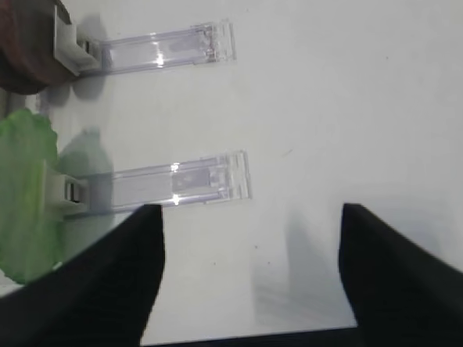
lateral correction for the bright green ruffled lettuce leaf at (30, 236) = left
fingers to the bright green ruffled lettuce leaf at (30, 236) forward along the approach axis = 0.102 metres
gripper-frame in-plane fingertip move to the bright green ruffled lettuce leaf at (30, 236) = left 0.139 metres; down 0.072 metres
